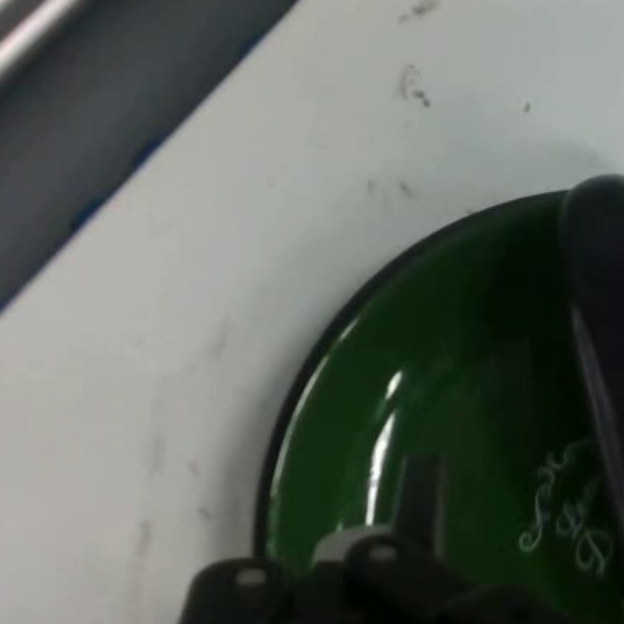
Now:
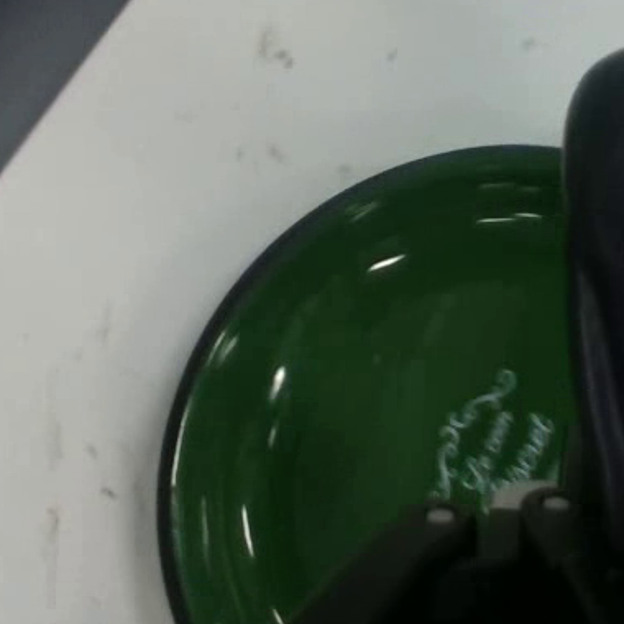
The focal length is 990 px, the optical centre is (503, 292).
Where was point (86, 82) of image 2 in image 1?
[231, 95]
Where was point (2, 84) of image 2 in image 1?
[147, 86]
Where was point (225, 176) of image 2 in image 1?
[358, 204]
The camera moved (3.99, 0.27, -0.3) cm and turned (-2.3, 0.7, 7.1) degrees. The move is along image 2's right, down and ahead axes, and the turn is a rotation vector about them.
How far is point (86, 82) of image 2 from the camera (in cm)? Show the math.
Match in image 1: (231, 95)
Lens distortion: small
With the camera's turn undone = (231, 95) rotated by (2.3, -0.7, -7.1) degrees = (191, 89)
Shift in x = 191 - 86 = 105 px
Pixels from centre = 191 - 503 = -312 px
Depth = (focal length * move right - pixels from centre * move ahead) / shift = (990 * 3.99 - (-312) * (-0.3)) / 105 = (3950.1 - 93.6) / 105 = 3856.5 / 105 = 36.7 cm
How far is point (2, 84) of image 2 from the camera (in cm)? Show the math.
Match in image 1: (147, 86)
Lens distortion: too large to triangulate
Depth: about 37.8 cm
